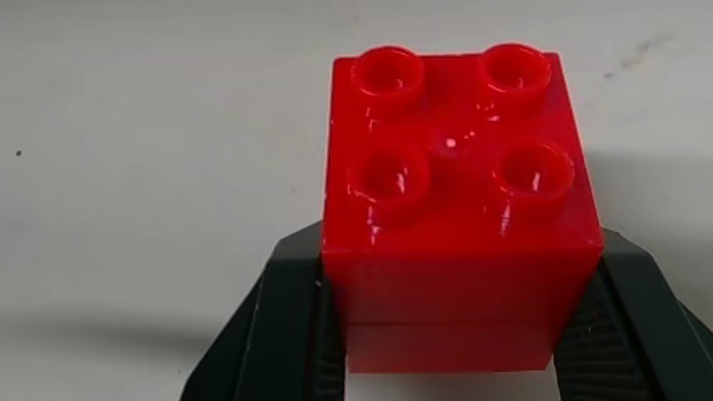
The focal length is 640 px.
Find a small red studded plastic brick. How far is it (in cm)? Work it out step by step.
Pixel: (461, 219)
Edges: (325, 205), (593, 205)
Apparent size = 593 − 325 = 268 px
Real size ≈ 3.1 cm
Distance = focal length × real size ÷ apparent size = 640 × 3.1 ÷ 268 = 7.4 cm
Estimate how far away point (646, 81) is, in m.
0.13
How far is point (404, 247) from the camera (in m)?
0.07
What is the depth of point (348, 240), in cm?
7.3
